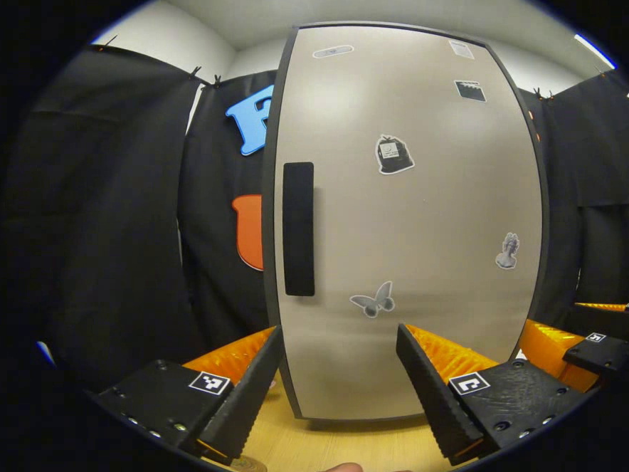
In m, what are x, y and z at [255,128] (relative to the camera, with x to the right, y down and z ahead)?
(-0.235, -0.451, 0.749)

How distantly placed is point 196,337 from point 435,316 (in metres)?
0.941

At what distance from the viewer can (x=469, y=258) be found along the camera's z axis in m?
0.191

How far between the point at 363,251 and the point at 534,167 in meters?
0.239

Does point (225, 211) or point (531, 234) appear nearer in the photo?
point (531, 234)

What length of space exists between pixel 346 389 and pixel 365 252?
0.215m

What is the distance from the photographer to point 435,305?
0.202 metres

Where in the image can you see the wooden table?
(349, 441)

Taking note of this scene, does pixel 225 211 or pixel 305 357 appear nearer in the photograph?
pixel 305 357

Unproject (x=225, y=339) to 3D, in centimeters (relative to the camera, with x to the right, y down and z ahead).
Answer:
(-37.5, 47.0, 79.1)

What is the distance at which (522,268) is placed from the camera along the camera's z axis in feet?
0.578

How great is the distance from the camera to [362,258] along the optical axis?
0.214 metres

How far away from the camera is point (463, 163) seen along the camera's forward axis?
0.185 meters

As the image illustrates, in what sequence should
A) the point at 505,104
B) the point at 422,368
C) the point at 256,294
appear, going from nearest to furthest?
the point at 422,368 → the point at 505,104 → the point at 256,294

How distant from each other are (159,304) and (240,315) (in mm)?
330

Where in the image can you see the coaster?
(247, 463)

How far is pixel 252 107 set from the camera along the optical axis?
0.749m

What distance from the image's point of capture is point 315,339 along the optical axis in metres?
0.234

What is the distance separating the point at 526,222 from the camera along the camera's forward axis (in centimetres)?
17.1
